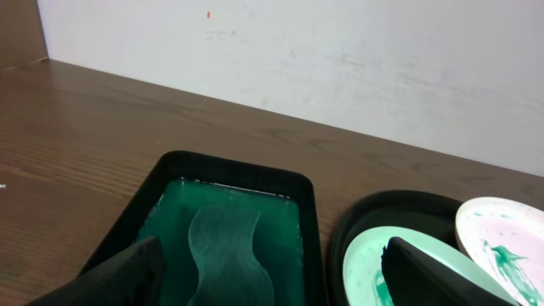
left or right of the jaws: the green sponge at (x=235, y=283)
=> left
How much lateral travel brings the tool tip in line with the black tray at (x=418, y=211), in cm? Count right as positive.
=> +21.4
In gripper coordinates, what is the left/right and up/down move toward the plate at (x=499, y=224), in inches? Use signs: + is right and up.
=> [+12.6, -7.4]
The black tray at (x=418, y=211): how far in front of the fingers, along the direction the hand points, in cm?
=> 25.6
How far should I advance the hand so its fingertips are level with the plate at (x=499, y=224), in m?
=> 0.233
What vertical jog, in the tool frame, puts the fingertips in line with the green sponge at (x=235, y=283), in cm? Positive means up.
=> -12.4
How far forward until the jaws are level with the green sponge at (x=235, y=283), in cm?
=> 8.6
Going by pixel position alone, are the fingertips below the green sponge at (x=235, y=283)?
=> no
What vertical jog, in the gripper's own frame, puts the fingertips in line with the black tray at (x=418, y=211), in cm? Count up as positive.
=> -18.3
